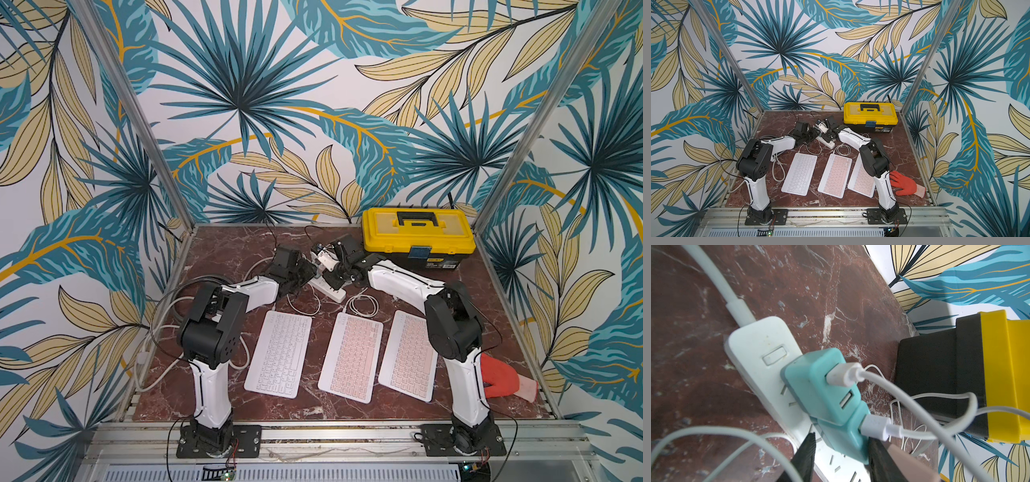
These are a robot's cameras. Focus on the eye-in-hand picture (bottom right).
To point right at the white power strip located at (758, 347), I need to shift 56 mm left and 56 mm up.
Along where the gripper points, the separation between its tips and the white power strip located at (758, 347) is 23 mm.
